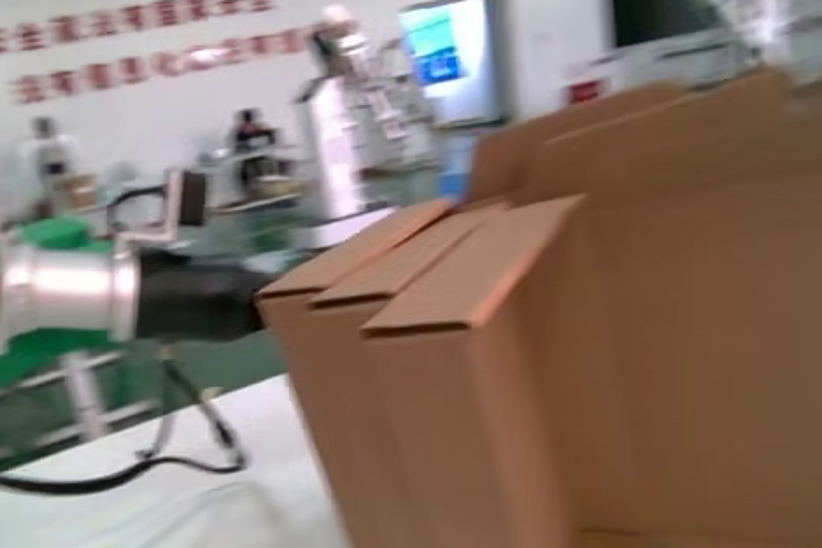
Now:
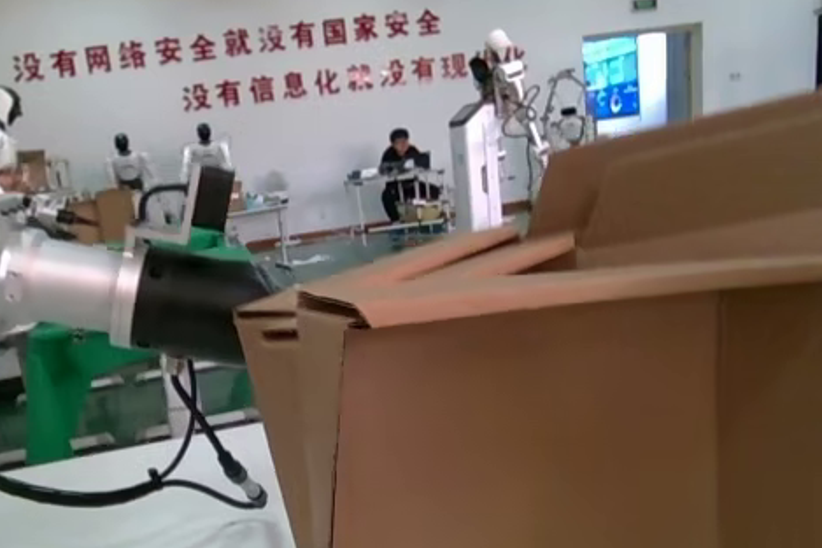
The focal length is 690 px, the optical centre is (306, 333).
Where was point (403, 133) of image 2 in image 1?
[253, 112]
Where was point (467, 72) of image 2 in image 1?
[302, 47]
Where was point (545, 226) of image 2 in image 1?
[480, 194]
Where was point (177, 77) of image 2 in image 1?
[5, 70]
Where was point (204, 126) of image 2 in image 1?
[40, 120]
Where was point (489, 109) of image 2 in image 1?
[333, 83]
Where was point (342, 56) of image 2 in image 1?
[177, 38]
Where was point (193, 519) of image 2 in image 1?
[177, 492]
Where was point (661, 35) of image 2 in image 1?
[477, 2]
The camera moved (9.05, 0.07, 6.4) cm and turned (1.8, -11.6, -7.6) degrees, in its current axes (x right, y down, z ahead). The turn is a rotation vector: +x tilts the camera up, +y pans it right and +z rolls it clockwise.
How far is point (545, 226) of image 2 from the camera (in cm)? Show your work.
Same point in image 1: (480, 194)
Lens distortion: small
Corrected for the turn = (480, 194) rotated by (-1.8, 11.6, 7.6) degrees = (654, 242)
Disparity in x = 654 - 545 = 109 px
Pixels from centre = 654 - 306 = 348 px
Depth = (focal length * move right - pixels from centre * move ahead) / disparity = (690 * 9.05 - 348 * 6.4) / 109 = (6244.5 - 2227.2) / 109 = 4017.3 / 109 = 36.9 cm
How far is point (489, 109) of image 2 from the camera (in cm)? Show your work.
Same point in image 1: (333, 83)
Lens distortion: small
Corrected for the turn = (333, 83) rotated by (-1.8, 11.6, 7.6) degrees = (507, 115)
Disparity in x = 507 - 489 = 18 px
Pixels from centre = 507 - 306 = 201 px
Depth = (focal length * move right - pixels from centre * move ahead) / disparity = (690 * 9.05 - 201 * 6.4) / 18 = (6244.5 - 1286.4) / 18 = 4958.1 / 18 = 275.5 cm
